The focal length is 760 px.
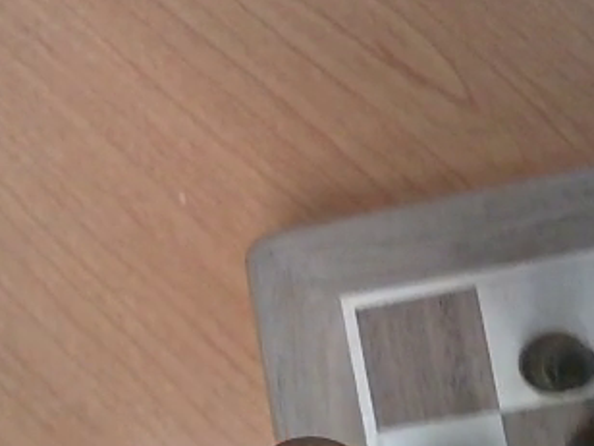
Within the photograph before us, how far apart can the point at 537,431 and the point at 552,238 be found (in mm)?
46

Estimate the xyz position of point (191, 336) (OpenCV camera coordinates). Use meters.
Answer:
(-0.030, 0.033, 0.217)

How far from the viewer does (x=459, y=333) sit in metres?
0.182

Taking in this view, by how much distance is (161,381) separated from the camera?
216 millimetres

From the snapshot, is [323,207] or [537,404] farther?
[323,207]

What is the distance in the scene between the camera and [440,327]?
18.3 cm

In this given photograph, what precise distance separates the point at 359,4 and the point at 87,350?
0.128 meters

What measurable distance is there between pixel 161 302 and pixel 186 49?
0.075 meters

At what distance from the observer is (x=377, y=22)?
223mm

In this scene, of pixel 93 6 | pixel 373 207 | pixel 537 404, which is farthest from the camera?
pixel 93 6

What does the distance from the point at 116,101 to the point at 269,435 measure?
10.9cm

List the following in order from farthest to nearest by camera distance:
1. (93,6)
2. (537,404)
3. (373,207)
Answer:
1. (93,6)
2. (373,207)
3. (537,404)

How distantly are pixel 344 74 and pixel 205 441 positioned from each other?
112 mm

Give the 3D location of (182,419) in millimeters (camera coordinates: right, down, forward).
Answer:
(-33, 57, 214)

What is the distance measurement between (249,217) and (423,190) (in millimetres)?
50

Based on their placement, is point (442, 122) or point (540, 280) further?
point (442, 122)

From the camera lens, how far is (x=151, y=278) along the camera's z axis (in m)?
0.221

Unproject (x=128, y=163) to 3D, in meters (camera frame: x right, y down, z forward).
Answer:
(-0.050, -0.017, 0.228)

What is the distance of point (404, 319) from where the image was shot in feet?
0.604

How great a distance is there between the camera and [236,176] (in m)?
0.222

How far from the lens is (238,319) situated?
21.6 centimetres

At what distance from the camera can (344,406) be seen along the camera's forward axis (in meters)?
0.183
